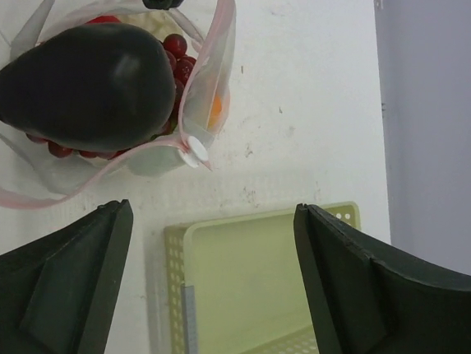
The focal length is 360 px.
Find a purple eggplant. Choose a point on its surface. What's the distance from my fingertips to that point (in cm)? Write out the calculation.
Where the fingertips would meet: pixel (211, 211), depth ≈ 14.9 cm
Purple eggplant: pixel (81, 93), depth ≈ 18.5 cm
Forward = object depth − fingertip depth = 18.5 − 14.9 = 3.6 cm
Right of the fingertips ≈ -6.8 cm
Down from the fingertips ≈ -5.7 cm
Total distance = √(forward² + right² + down²) = √(3.6² + (-6.8)² + (-5.7)²) = 9.6 cm
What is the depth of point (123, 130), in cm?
19.2
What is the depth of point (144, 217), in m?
0.440
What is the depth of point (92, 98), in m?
0.183
